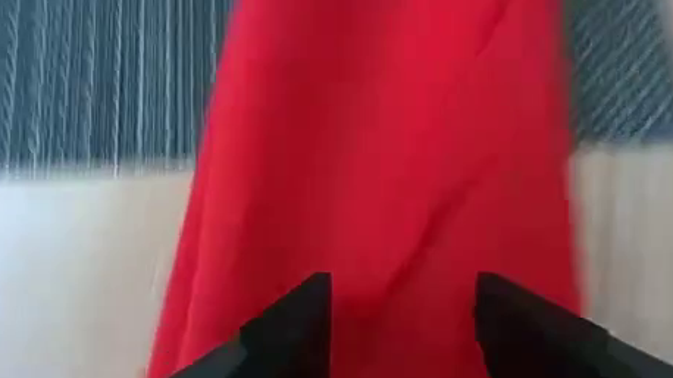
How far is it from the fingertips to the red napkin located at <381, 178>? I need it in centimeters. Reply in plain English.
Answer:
It's 3.6 cm.
